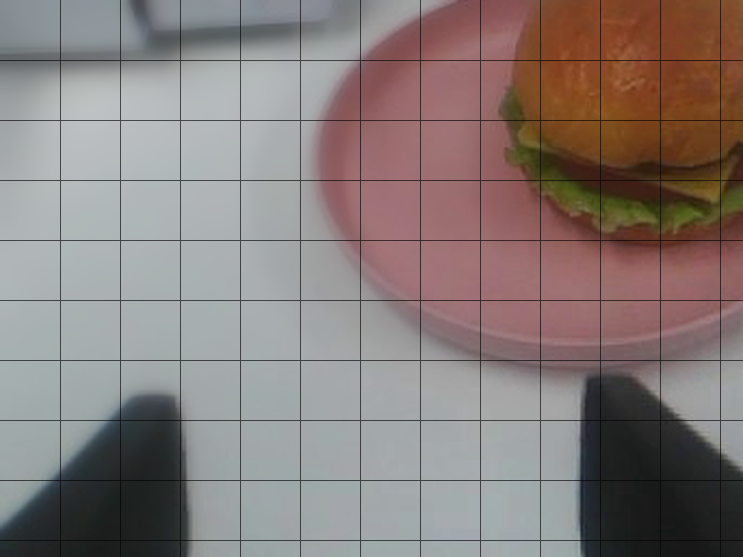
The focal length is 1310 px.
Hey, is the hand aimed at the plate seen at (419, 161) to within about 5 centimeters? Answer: no
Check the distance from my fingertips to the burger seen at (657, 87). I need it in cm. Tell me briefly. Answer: Close to 25.8 centimeters.
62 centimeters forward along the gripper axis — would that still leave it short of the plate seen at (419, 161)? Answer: no
